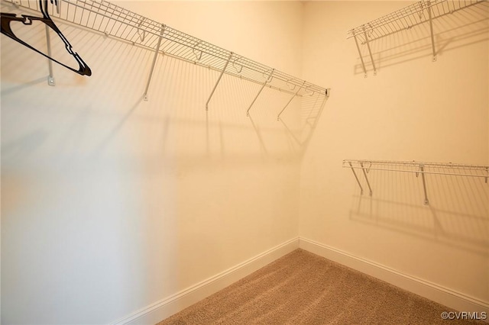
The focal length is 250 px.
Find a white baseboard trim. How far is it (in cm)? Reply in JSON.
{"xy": [398, 278], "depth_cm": 154.7}
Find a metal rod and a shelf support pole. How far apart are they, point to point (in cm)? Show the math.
Metal rod: pixel (422, 172), depth ≈ 130.4 cm
Shelf support pole: pixel (153, 62), depth ≈ 110.6 cm
Gap in the image plane ≈ 142.5 cm
Depth gap = 130.4 − 110.6 = 19.8 cm
Total distance = √(gap in the image plane² + depth gap²) = √(142.5² + 19.8²) = 143.9 cm
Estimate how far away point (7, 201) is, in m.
0.917
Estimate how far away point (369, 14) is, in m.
1.655
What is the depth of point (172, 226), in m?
1.296
